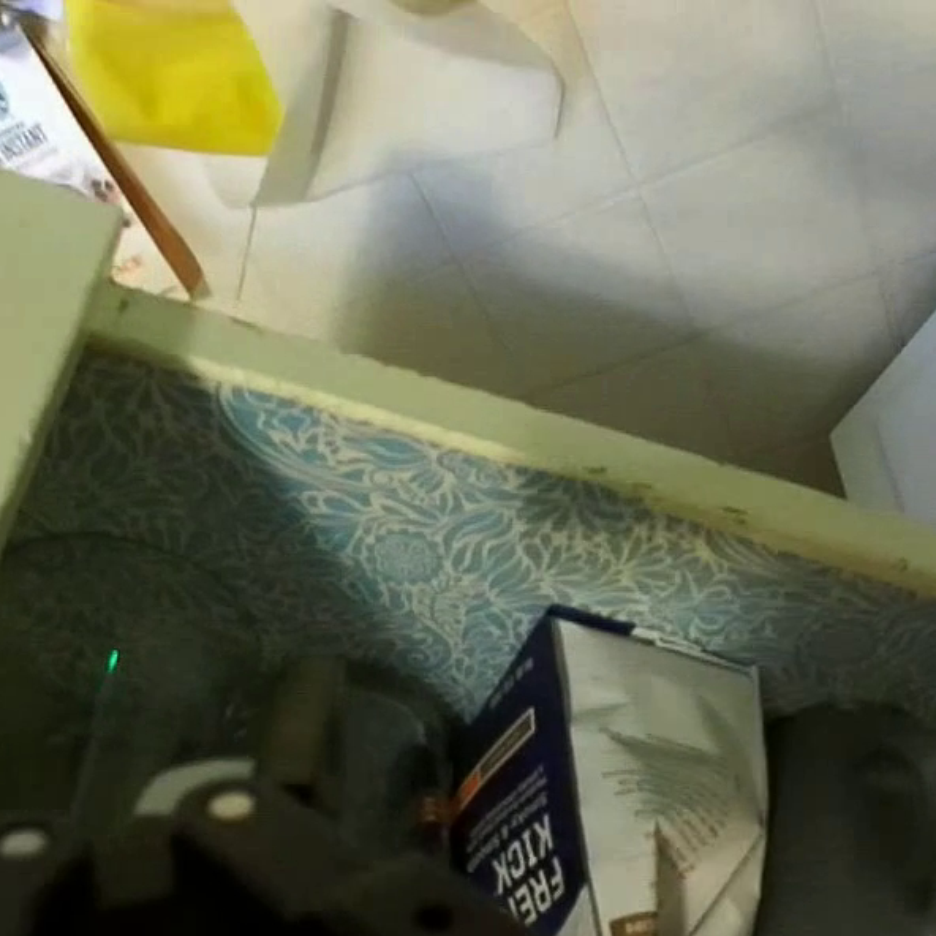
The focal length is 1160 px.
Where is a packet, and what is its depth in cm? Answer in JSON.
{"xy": [669, 773], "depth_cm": 30.3}
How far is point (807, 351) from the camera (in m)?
0.704
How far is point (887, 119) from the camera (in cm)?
59.8
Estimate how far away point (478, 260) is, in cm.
66.5
